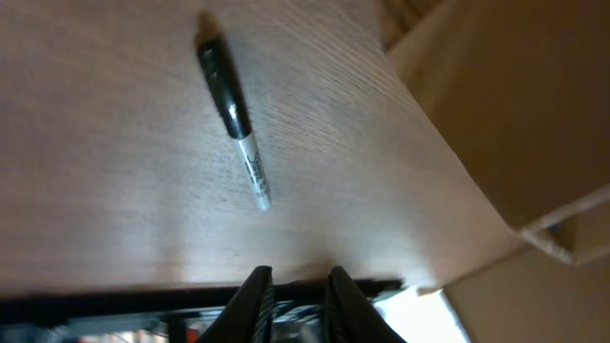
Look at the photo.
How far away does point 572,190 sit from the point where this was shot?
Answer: Approximately 0.089 m
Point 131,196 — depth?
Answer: Approximately 0.186 m
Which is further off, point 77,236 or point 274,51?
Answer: Point 77,236
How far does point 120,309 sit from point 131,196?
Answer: Approximately 0.171 m
